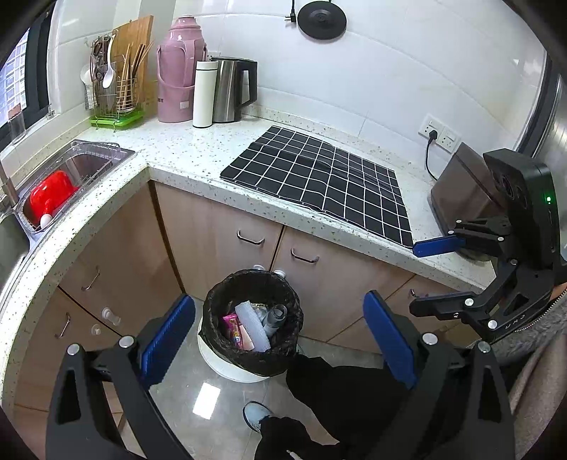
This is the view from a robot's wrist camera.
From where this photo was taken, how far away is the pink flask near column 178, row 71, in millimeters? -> 460 mm.
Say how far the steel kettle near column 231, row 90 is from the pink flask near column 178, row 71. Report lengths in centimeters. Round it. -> 19 cm.
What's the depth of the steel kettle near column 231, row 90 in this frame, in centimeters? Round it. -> 58 cm.
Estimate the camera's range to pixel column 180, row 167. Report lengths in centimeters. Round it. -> 44 cm.
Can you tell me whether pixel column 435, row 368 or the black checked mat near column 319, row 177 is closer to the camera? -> Pixel column 435, row 368.
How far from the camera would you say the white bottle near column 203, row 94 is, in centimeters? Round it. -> 52 cm.
